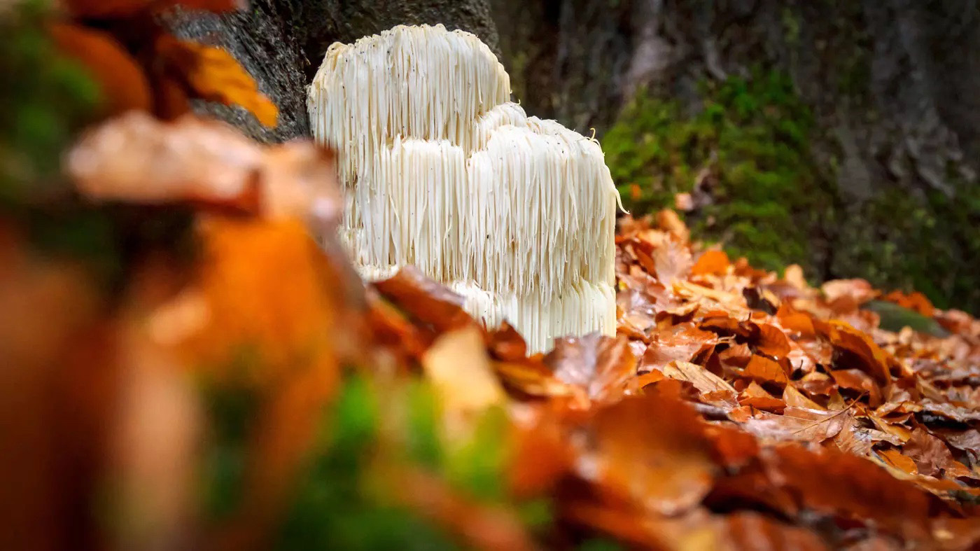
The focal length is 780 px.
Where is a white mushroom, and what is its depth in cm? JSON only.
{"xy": [467, 183], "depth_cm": 51.2}
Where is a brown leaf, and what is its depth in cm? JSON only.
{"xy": [204, 169], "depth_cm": 24.1}
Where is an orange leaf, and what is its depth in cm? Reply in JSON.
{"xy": [215, 76], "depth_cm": 30.0}
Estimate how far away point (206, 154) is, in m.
0.24
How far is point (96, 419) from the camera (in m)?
0.22
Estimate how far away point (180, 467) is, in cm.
21.6
